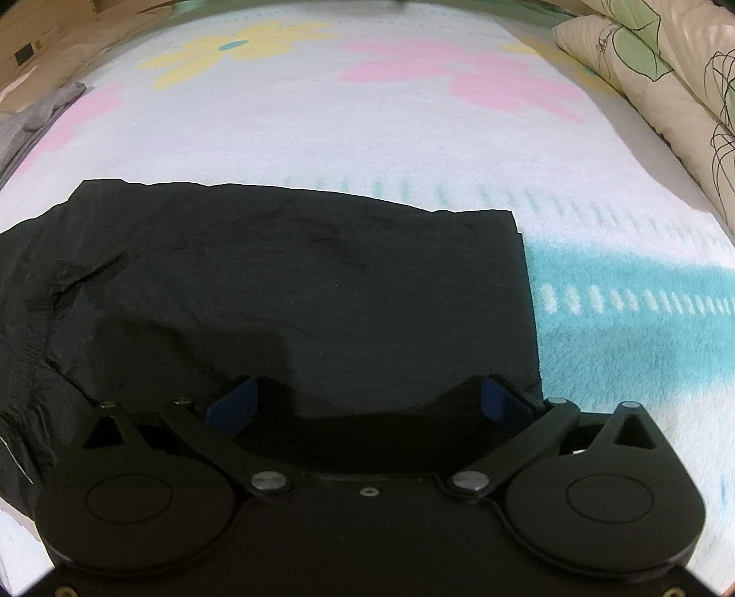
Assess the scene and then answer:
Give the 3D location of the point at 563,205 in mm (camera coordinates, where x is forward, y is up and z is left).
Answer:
(209, 71, -130)

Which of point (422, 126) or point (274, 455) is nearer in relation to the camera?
point (274, 455)

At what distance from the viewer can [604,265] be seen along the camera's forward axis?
18.4 cm

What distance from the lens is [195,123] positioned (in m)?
0.25

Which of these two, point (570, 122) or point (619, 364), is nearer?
point (619, 364)

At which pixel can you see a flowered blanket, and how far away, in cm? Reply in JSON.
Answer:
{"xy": [414, 138], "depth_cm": 23.6}

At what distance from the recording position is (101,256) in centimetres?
15.7

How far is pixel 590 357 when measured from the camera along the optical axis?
0.502 ft

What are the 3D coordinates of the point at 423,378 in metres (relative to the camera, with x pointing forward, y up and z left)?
(0.132, -0.028, -0.018)

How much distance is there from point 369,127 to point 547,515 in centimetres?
26.5

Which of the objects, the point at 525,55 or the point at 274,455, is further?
the point at 525,55

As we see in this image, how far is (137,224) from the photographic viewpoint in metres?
0.18

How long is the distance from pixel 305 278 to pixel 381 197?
0.265 ft

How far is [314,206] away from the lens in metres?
0.17

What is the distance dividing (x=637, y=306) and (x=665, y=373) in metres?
0.05

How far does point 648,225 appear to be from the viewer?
0.687 ft

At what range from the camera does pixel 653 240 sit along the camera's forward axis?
20.2cm

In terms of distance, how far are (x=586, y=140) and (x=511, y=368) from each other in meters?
0.28
